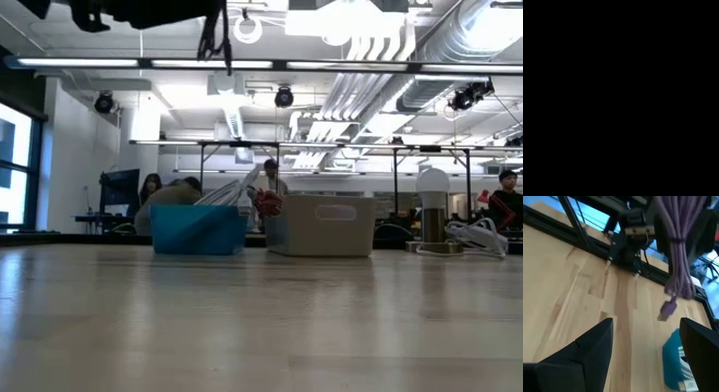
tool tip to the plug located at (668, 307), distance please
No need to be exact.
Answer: 10 centimetres
